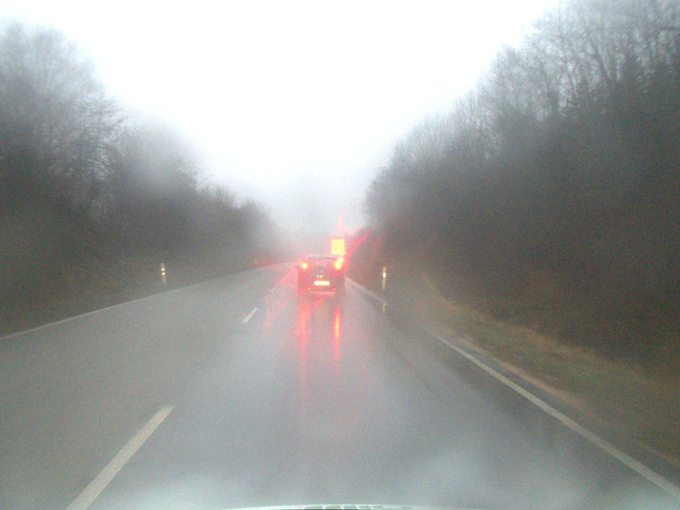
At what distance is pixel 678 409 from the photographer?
6.93m

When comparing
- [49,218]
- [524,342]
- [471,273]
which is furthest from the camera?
[471,273]

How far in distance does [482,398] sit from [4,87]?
69.6 feet

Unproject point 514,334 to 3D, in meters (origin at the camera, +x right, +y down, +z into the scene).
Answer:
(3.41, 1.47, 13.49)

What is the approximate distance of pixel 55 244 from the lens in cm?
2830

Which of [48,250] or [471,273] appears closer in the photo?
[48,250]

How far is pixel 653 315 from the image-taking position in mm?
15081

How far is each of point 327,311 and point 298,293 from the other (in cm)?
110

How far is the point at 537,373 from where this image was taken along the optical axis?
30.3 ft

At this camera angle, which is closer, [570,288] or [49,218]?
[570,288]

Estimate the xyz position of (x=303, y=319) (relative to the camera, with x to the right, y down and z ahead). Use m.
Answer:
(-1.22, 2.05, 22.77)

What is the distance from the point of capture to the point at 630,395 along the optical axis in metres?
7.81

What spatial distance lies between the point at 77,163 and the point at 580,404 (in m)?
27.0

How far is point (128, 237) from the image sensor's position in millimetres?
38975

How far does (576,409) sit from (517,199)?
1925cm

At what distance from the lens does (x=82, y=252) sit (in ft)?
100.0

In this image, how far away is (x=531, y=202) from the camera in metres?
25.7

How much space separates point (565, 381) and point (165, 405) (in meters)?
4.99

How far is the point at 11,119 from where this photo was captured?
23.8m

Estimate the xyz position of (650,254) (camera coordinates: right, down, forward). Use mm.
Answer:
(8663, -5, 19406)

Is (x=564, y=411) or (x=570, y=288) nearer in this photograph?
(x=564, y=411)

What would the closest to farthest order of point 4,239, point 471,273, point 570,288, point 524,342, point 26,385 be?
point 26,385, point 524,342, point 570,288, point 4,239, point 471,273

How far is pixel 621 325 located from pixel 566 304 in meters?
3.66
